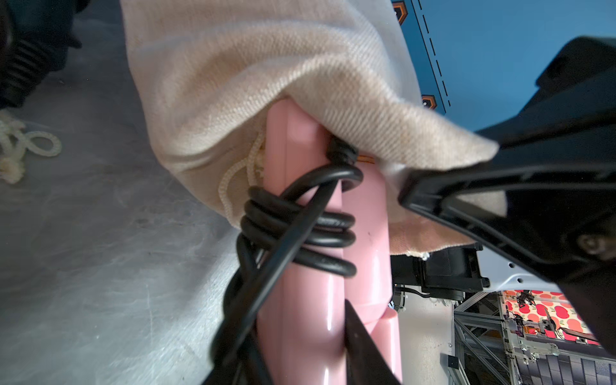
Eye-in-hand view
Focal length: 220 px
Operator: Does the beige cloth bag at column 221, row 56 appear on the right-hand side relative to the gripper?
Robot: nope
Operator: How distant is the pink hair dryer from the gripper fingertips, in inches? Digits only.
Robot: 1.2
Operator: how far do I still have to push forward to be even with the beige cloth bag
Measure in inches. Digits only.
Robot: 0.8
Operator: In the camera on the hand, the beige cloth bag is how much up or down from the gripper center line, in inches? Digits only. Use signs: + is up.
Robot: 3.6
